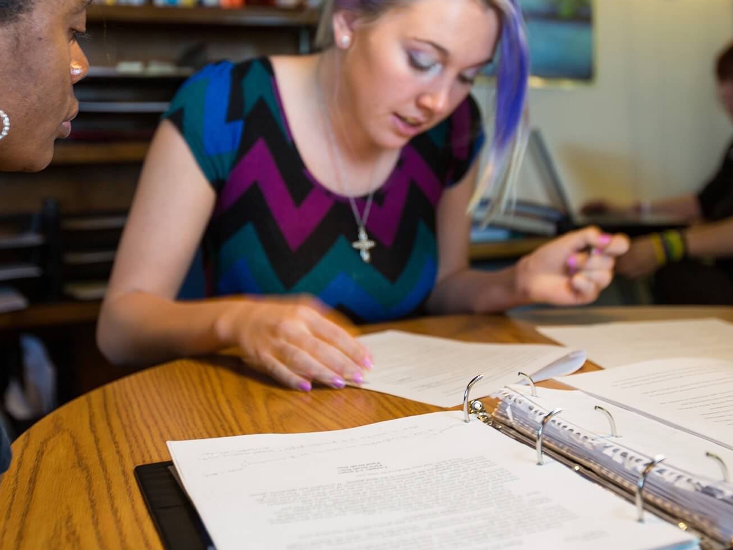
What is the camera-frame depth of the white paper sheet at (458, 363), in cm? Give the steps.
Edges: (358, 338), (584, 359)
Physical size across the line of sight ≈ 24.8 cm
Apparent size = √((584 − 358)² + (359 − 338)²) = 227 px
Focal length ≈ 870 px
Depth = focal length × physical size / apparent size = 870 × 24.8 / 227 = 95.0 cm
